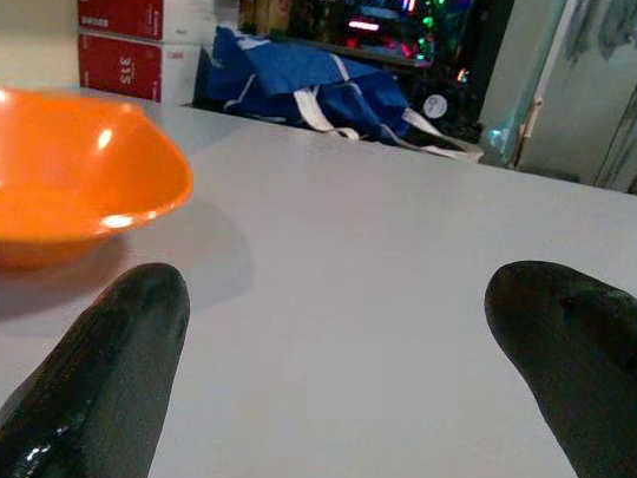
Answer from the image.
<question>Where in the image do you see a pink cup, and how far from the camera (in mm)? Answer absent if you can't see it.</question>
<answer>absent</answer>
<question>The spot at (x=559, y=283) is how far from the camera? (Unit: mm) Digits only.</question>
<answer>82</answer>
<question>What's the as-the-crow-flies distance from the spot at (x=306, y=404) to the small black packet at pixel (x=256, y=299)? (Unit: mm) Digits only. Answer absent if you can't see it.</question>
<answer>absent</answer>
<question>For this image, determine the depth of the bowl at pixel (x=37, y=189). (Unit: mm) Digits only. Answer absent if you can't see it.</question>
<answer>315</answer>
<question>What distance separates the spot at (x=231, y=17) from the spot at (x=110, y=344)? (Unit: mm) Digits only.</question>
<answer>1009</answer>
